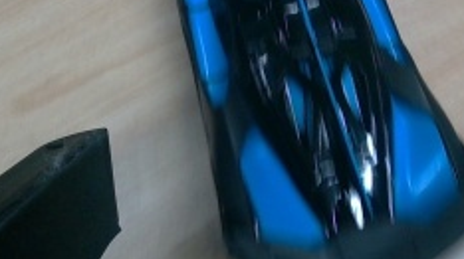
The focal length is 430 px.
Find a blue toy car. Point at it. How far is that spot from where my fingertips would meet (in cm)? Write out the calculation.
Where the fingertips would meet: at (316, 161), depth ~ 11.4 cm
Blue toy car: at (353, 186), depth ~ 10.1 cm
Ahead = object depth - fingertip depth = 10.1 - 11.4 = -1.3 cm
Right of the fingertips ~ 0.8 cm
Down from the fingertips ~ 0.5 cm
Total distance = sqrt(ahead**2 + right**2 + down**2) = sqrt((-1.3)**2 + 0.8**2 + 0.5**2) = 1.6 cm
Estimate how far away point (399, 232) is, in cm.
9.9
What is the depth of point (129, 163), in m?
0.135
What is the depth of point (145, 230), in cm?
12.8
